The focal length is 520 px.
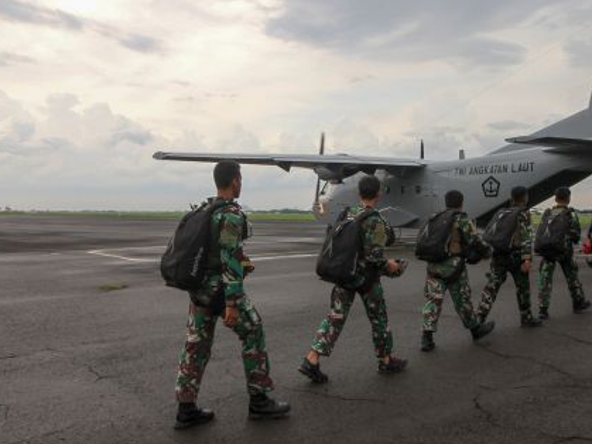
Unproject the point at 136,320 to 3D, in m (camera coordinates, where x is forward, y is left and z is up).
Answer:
(7.49, 2.37, -1.46)

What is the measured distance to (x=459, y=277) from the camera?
645 cm

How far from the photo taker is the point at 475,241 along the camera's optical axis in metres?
6.33

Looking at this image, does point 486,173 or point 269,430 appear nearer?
point 269,430

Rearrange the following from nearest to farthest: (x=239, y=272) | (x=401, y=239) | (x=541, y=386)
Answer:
(x=239, y=272)
(x=541, y=386)
(x=401, y=239)

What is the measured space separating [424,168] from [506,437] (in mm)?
16793

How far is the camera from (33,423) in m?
3.87

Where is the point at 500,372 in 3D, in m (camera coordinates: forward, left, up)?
(5.57, -2.02, -1.51)

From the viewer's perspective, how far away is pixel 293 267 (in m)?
13.8

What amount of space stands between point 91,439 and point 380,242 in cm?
304

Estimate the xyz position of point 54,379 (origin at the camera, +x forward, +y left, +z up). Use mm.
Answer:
(4881, 2380, -1558)

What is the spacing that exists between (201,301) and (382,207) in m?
18.1

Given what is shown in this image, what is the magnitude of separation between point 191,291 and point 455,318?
522 cm

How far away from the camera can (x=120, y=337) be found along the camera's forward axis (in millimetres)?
6534

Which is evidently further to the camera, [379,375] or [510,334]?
[510,334]

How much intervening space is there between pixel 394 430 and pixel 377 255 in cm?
167

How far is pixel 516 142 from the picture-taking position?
12.6m

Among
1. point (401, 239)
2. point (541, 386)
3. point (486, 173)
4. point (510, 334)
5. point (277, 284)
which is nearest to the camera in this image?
point (541, 386)

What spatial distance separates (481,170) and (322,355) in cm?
1474

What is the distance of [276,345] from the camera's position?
6400 mm

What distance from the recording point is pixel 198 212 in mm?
3976

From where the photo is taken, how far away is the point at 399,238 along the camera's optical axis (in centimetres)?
2328

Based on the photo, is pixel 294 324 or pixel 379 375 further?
pixel 294 324
